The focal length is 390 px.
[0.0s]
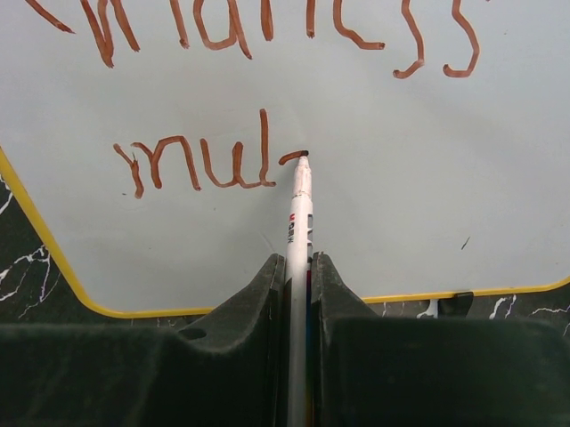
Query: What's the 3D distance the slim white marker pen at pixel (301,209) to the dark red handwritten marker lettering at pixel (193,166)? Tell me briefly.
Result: It's about 66 mm.
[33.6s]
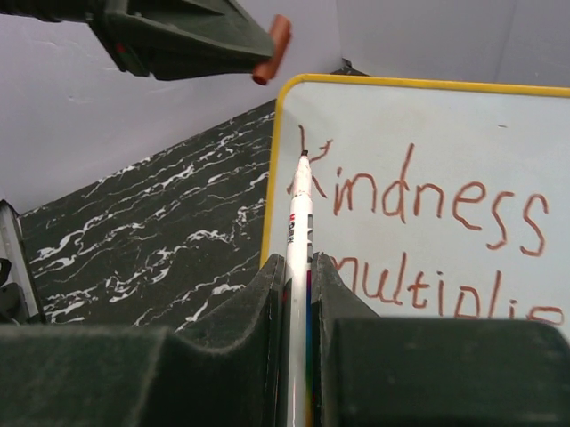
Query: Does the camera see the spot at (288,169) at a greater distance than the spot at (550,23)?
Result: No.
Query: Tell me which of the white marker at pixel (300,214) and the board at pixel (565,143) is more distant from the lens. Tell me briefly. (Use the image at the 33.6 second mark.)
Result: The board, it's more distant.
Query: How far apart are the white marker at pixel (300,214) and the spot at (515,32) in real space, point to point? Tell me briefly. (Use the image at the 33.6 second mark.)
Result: I get 592 mm.
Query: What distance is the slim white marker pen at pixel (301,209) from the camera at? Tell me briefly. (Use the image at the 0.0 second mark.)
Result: The camera is 157 mm from the slim white marker pen at pixel (301,209).
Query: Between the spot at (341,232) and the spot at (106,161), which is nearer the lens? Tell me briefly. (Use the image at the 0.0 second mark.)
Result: The spot at (106,161), it seems.
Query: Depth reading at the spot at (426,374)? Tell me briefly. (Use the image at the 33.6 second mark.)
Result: The camera is 30 mm from the spot at (426,374).
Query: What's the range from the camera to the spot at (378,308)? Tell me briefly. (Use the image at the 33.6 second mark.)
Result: About 304 mm from the camera.
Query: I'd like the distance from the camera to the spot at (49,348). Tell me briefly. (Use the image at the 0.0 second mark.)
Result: About 34 mm.
